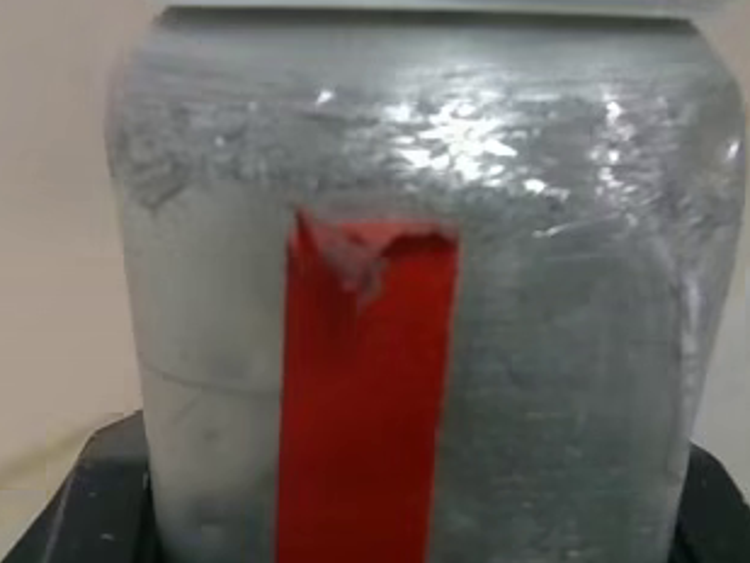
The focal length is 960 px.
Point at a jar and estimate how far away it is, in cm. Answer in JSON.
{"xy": [425, 423], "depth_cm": 5.7}
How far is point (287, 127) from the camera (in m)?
0.057
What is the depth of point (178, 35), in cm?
6.2
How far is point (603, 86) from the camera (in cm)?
5.7
